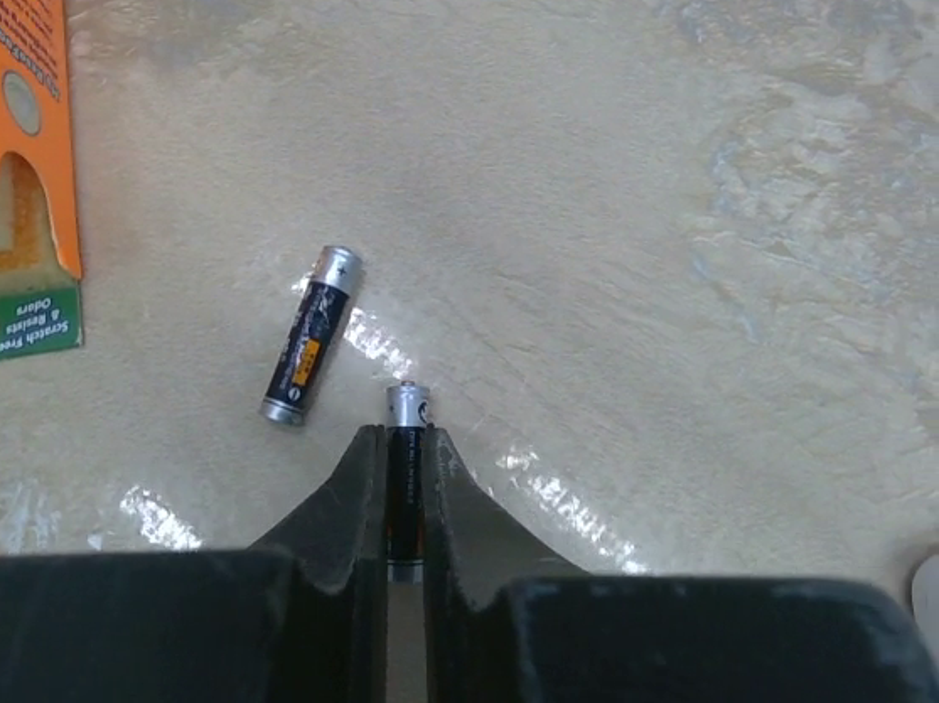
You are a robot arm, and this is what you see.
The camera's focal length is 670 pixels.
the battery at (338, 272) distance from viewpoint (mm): 152
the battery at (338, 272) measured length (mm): 42
